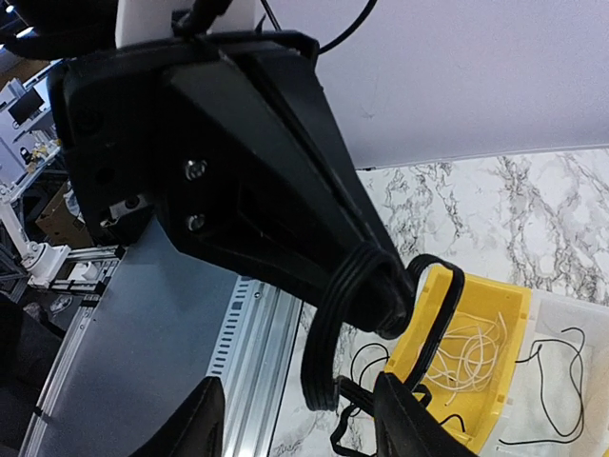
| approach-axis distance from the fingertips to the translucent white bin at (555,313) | 5.3 inches |
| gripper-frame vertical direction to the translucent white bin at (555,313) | down |
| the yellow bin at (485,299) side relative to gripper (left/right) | right |
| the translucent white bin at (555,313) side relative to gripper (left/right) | right |
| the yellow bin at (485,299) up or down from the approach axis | down |
